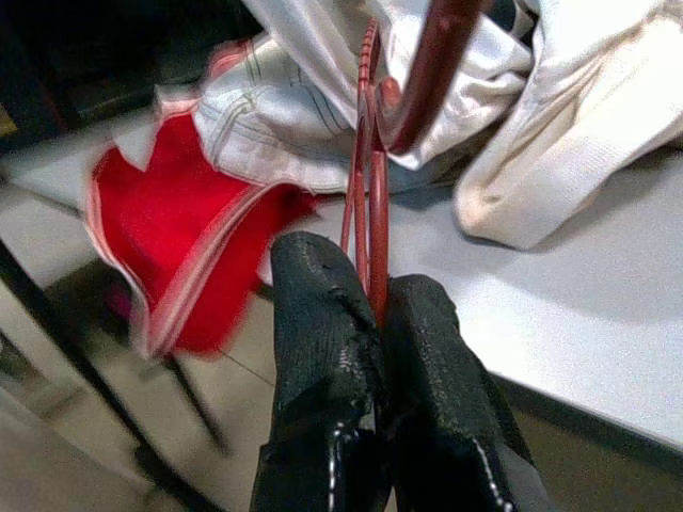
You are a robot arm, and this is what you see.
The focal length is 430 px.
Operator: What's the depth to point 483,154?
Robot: 9.9 in
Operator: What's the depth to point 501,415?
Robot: 2.4 in
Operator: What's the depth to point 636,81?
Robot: 7.3 in
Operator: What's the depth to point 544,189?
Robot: 7.8 in
